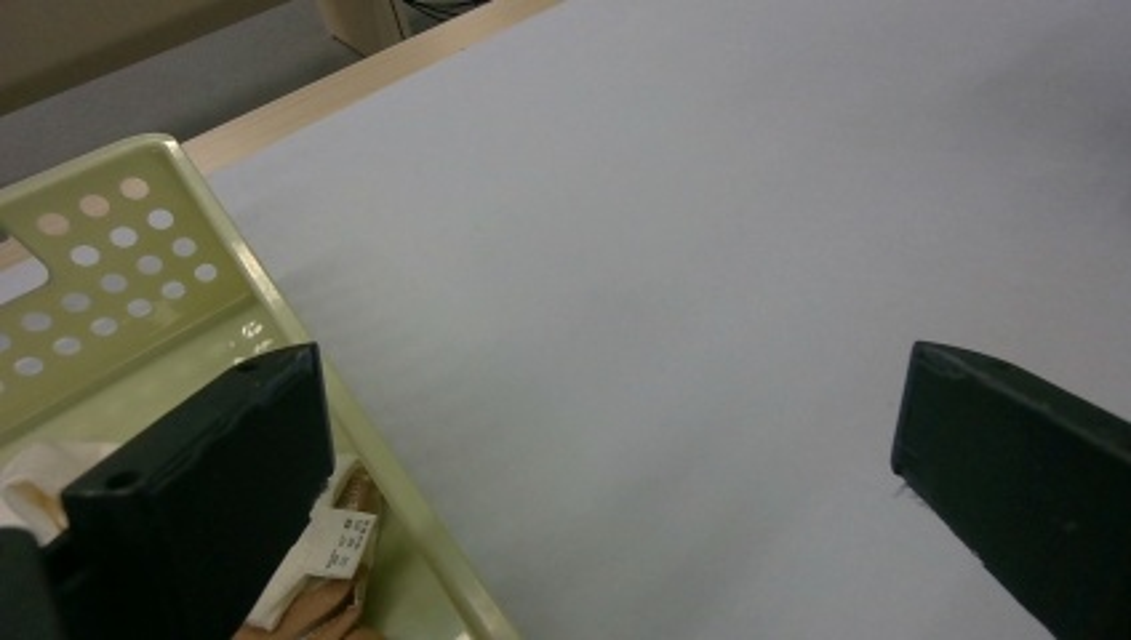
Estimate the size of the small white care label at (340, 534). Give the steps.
Physical size ≈ 2.0 cm
Edge pixels: (337, 578), (343, 509)
Size in pixels = √((343 - 337)² + (578 - 509)²) = 69 px
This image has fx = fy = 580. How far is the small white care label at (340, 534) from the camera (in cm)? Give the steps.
Distance from the camera = focal length × physical size / size in pixels = 580 × 2.0 / 69 = 16.8 cm
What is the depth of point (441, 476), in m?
0.208
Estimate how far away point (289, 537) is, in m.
0.079
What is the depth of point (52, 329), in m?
0.233
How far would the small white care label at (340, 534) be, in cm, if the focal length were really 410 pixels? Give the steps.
Distance from the camera = focal length × physical size / size in pixels = 410 × 2.0 / 69 = 11.9 cm
